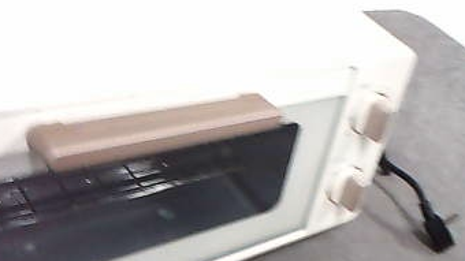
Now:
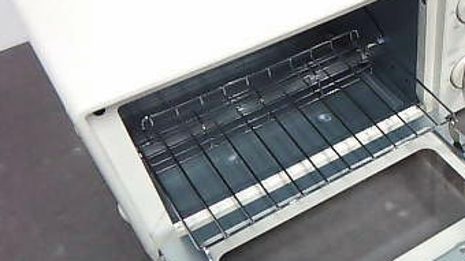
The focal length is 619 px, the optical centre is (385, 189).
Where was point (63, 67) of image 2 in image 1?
out of view
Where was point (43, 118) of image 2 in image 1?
out of view
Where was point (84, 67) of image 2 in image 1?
out of view
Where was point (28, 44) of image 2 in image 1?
out of view
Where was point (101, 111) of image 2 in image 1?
out of view
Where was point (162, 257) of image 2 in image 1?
out of view
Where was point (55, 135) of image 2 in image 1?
out of view
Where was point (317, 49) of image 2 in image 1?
hidden
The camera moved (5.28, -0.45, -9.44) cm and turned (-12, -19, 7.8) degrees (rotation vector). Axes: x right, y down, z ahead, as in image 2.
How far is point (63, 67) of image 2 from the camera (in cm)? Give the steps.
Same point in image 1: out of view, so can't triangulate
Depth ≈ 41.3 cm
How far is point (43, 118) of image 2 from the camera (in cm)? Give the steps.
Same point in image 1: out of view, so can't triangulate
Depth ≈ 67.7 cm
